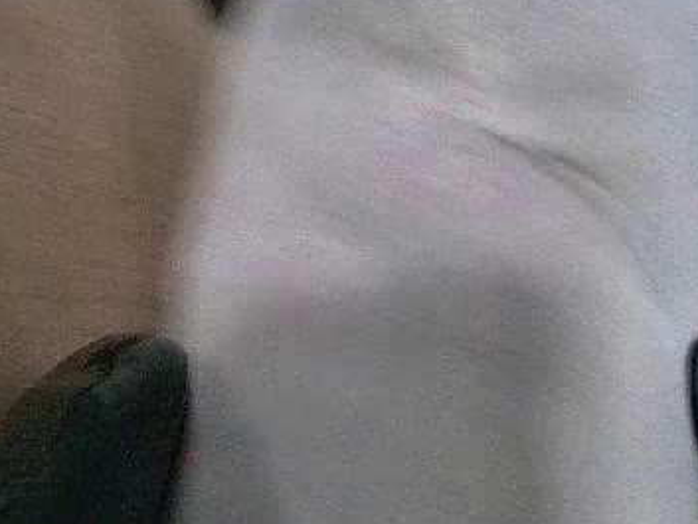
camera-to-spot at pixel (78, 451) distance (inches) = 3
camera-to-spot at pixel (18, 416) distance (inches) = 3
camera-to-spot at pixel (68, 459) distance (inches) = 3
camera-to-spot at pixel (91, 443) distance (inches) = 3
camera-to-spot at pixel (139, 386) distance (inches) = 3
